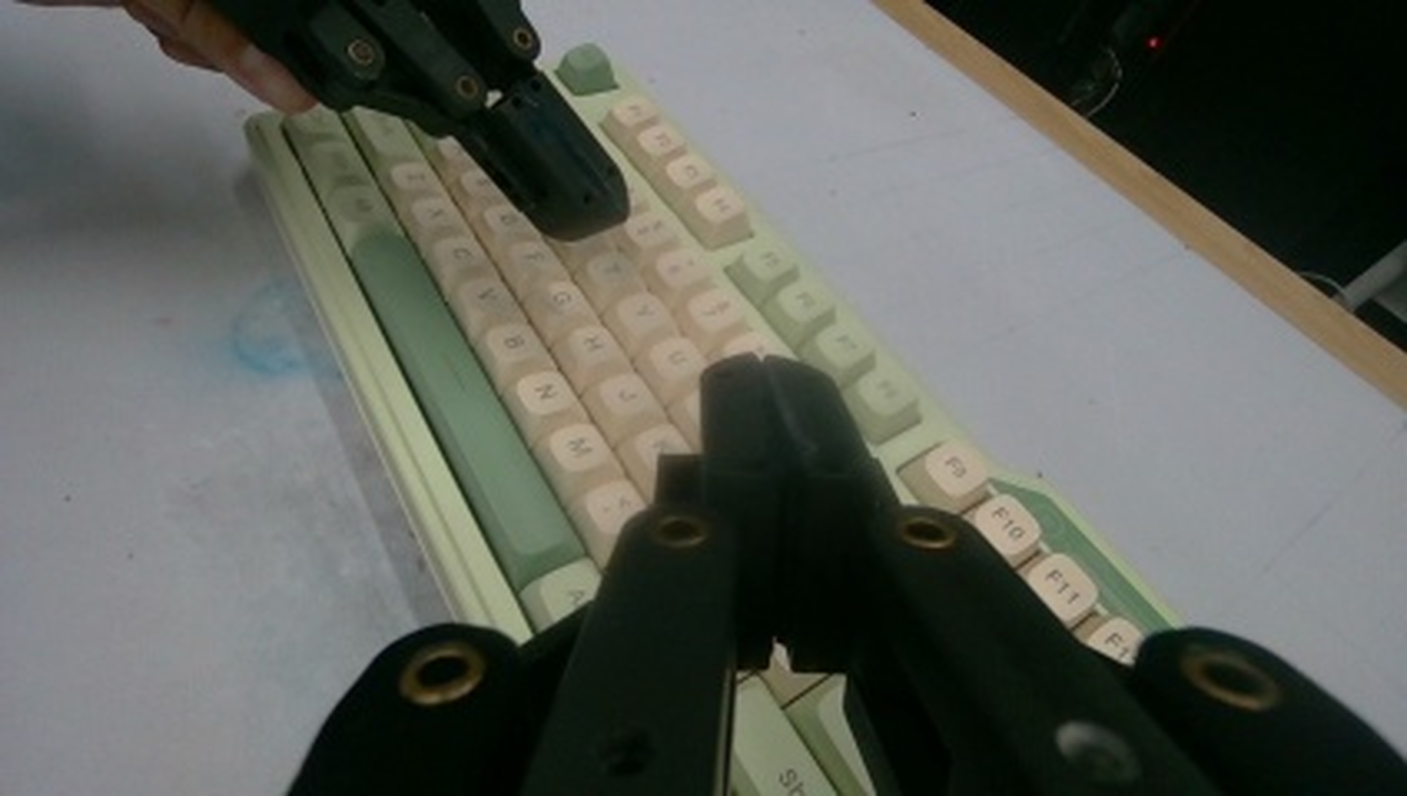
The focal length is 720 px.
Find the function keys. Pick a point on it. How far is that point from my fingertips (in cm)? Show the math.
Where the fingertips would meet: at (758, 453), depth ≈ 11.2 cm
Function keys: at (1000, 519), depth ≈ 18.2 cm
Forward = object depth - fingertip depth = 18.2 - 11.2 = 7.0 cm
Right of the fingertips ≈ 6.7 cm
Down from the fingertips ≈ 2.2 cm
Straight-line distance = √(forward² + right² + down²) = √(7.0² + 6.7² + 2.2²) = 9.9 cm
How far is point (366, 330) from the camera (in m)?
0.198
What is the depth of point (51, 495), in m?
0.174
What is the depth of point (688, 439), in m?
0.191
